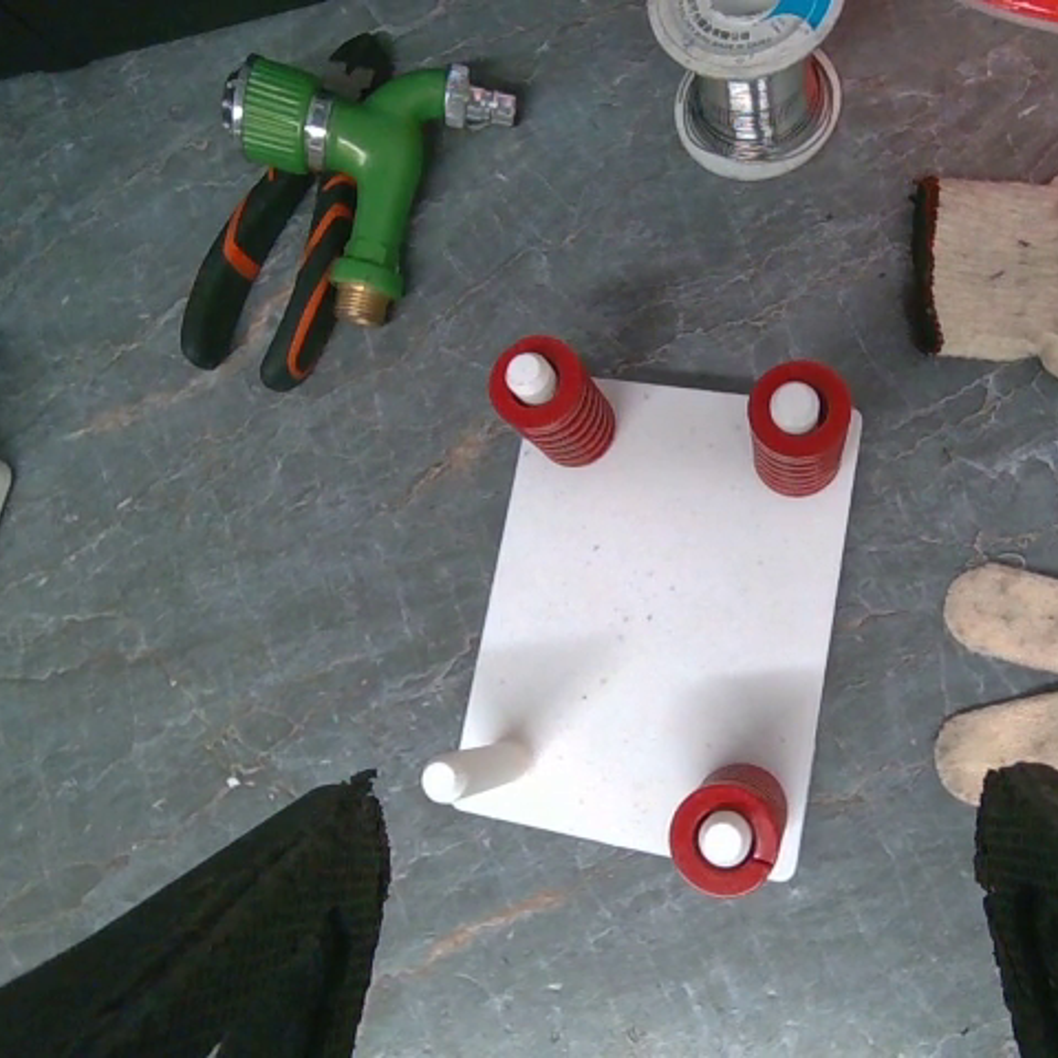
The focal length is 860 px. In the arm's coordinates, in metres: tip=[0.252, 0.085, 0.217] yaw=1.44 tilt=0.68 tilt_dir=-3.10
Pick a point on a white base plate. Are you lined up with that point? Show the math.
White base plate: pixel (653, 655)
Going straight down, the gripper lands at: (747, 743)
Offset right in the image ~ -0.031 m
Offset up in the image ~ 0.029 m
Image right, in the arm's axes = (cos(yaw), sin(yaw)) = (cos(1.44), sin(1.44)) = (0.130, 0.991)
Image up, in the arm's axes = (-sin(yaw), cos(yaw)) = (-0.991, 0.130)
Move = offset right * image right + offset up * image up = -0.031 * (0.130, 0.991) + 0.029 * (-0.991, 0.130) = (-0.033, -0.027) m
New position = tip + move = (0.252, 0.085) + (-0.033, -0.027) = (0.219, 0.058) m
Distance to move = sqrt((-0.033)**2 + (-0.027)**2) = 0.043 m
Lined up (within 0.02 m)? 0.043 >= 0.02, so no
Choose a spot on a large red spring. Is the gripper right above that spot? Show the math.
Large red spring: pixel (556, 408)
Going straight down, the gripper lands at: (747, 743)
Offset right in the image ~ -0.053 m
Offset up in the image ~ 0.101 m
Image right, in the arm's axes = (cos(yaw), sin(yaw)) = (cos(1.44), sin(1.44)) = (0.130, 0.991)
Image up, in the arm's axes = (-sin(yaw), cos(yaw)) = (-0.991, 0.130)
Move = offset right * image right + offset up * image up = -0.053 * (0.130, 0.991) + 0.101 * (-0.991, 0.130) = (-0.107, -0.039) m
New position = tip + move = (0.252, 0.085) + (-0.107, -0.039) = (0.145, 0.046) m
Distance to move = sqrt((-0.107)**2 + (-0.039)**2) = 0.114 m
Lined up (within 0.02 m)? 0.114 >= 0.02, so no
